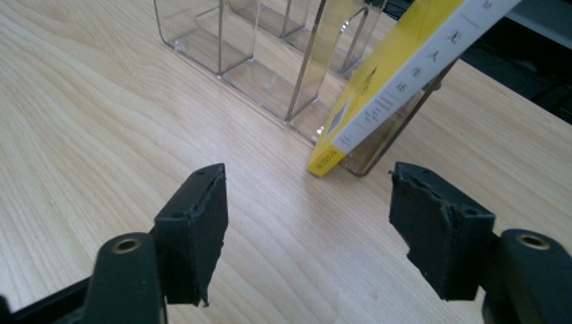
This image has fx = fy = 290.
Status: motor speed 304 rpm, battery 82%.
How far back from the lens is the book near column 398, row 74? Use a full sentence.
Judging by eye, the book near column 398, row 74 is 14.2cm from the camera.

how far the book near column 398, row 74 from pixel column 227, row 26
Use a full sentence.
The direct distance between the book near column 398, row 74 and pixel column 227, row 26 works out to 24.5cm.

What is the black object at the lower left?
It is one of the gripper's fingers.

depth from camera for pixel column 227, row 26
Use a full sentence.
The distance between the lens and pixel column 227, row 26 is 32.7cm.

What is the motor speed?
The motor speed is 304 rpm.

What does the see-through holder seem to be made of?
It seems to be made of clear plastic.

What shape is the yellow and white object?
A flat rectangular block

